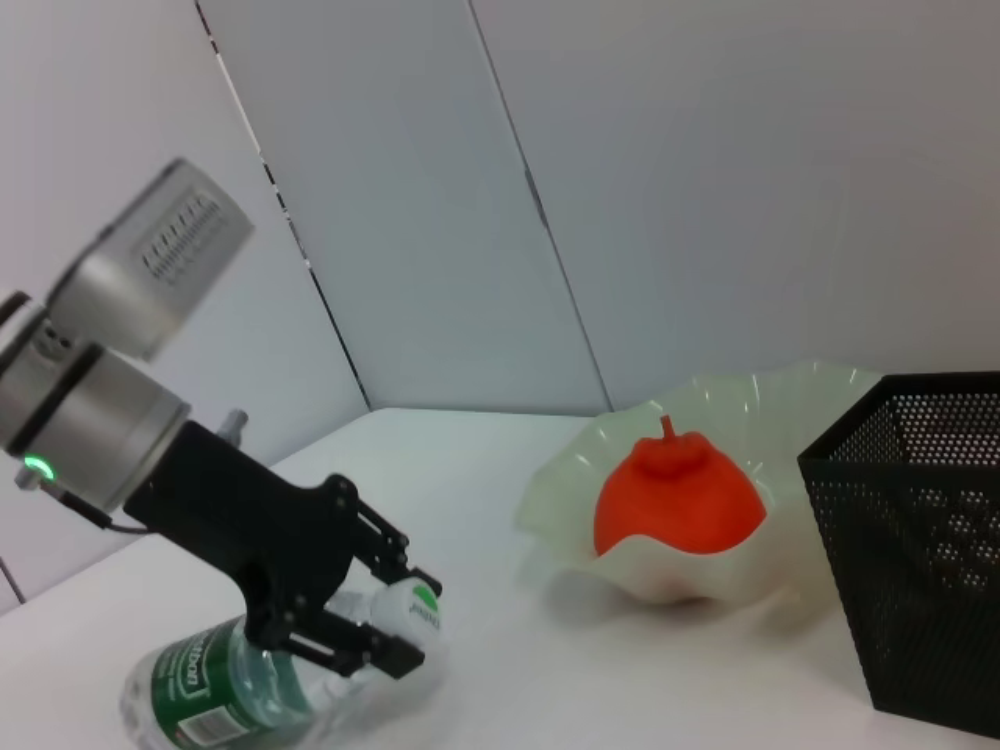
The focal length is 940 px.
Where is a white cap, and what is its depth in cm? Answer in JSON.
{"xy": [403, 608], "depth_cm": 44.0}
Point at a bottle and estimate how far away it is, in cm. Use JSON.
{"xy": [207, 691], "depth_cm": 45.2}
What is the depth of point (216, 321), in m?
0.996
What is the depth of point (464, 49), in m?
0.728
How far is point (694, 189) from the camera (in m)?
0.632
